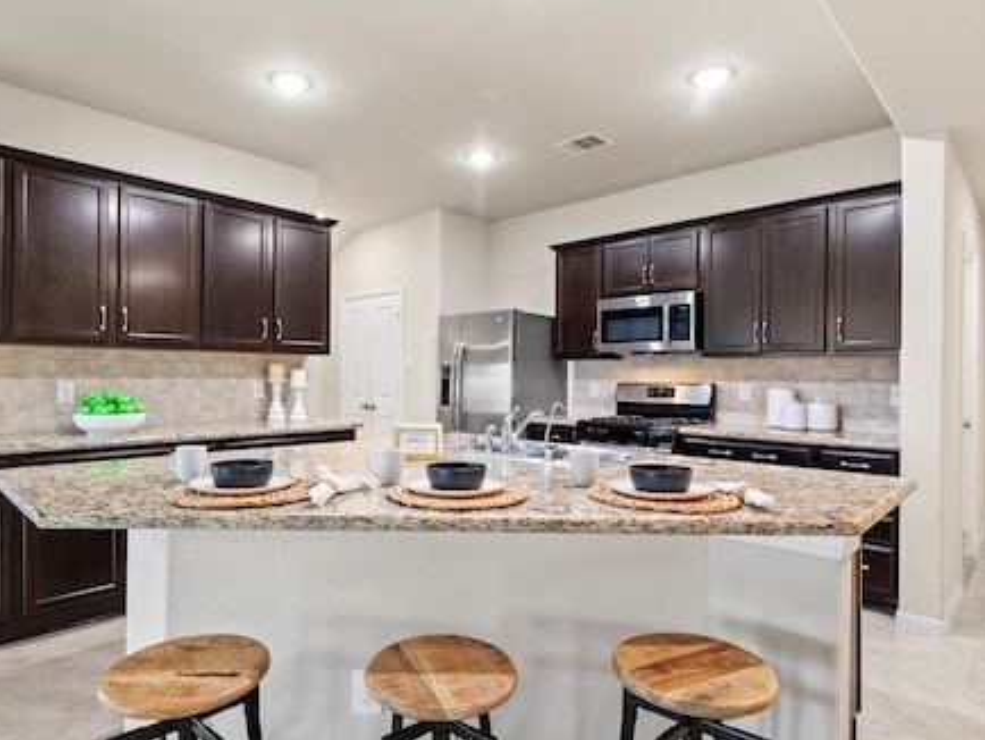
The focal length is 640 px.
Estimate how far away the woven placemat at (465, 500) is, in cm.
147.7
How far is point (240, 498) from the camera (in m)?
1.473
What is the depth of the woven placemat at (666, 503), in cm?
145.4
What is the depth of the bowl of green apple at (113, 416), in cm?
342.6
